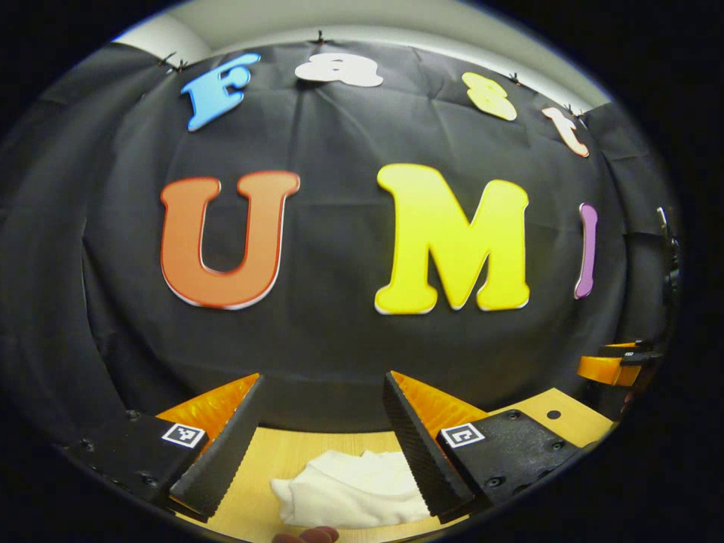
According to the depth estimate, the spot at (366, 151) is 40.2 centimetres from the camera.
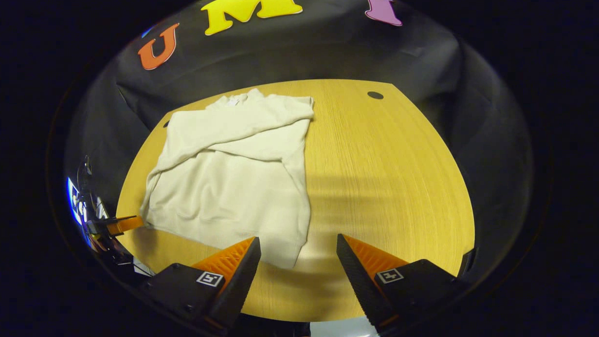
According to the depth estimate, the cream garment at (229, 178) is 26.6 centimetres from the camera.
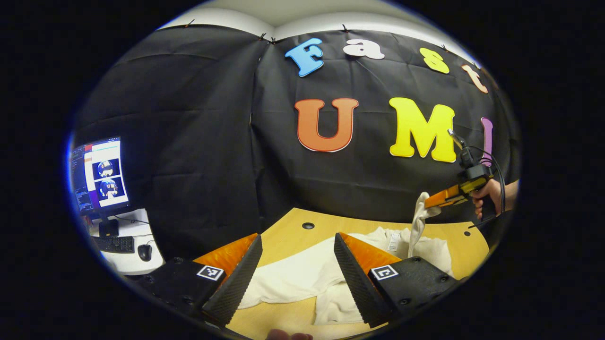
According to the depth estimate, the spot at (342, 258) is 11.0 centimetres from the camera.
